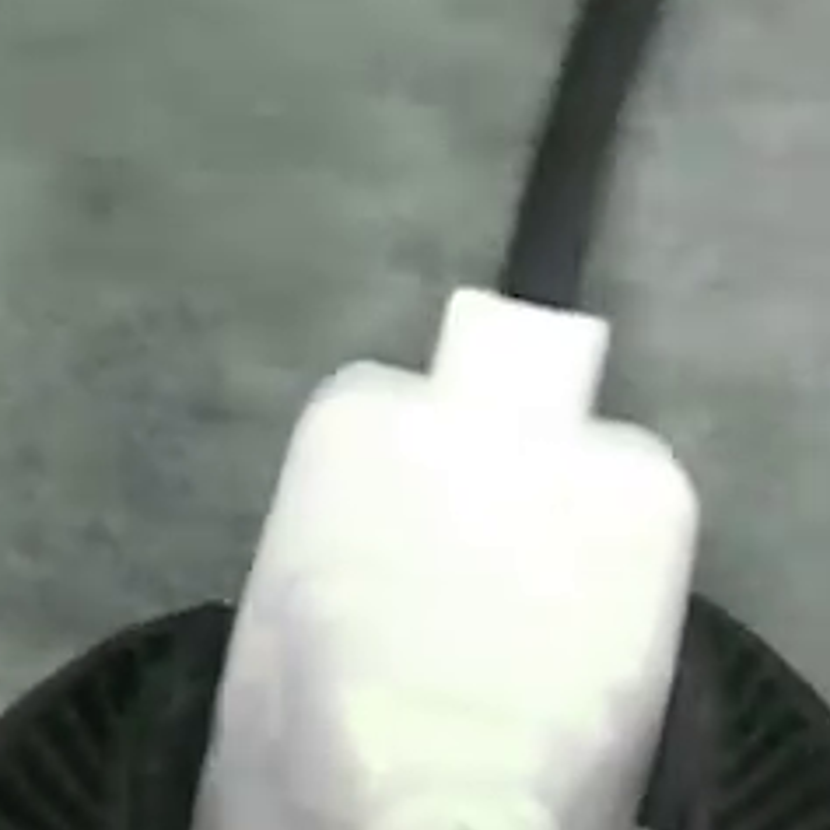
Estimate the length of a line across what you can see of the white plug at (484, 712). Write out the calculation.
Actual size ≈ 3.2 cm
Edge pixels: (228, 654), (651, 751)
Size in the image = sqrt((651 - 228)^2 + (751 - 654)^2) = 434 px
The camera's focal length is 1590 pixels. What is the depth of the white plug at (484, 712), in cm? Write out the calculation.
Depth = focal length * actual size / size in the image = 1590 * 3.2 / 434 = 11.7 cm
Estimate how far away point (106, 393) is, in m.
0.128
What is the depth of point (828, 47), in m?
0.118
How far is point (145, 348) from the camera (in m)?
0.127
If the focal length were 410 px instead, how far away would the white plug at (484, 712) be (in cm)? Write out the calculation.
Depth = focal length * actual size / size in the image = 410 * 3.2 / 434 = 3.0 cm
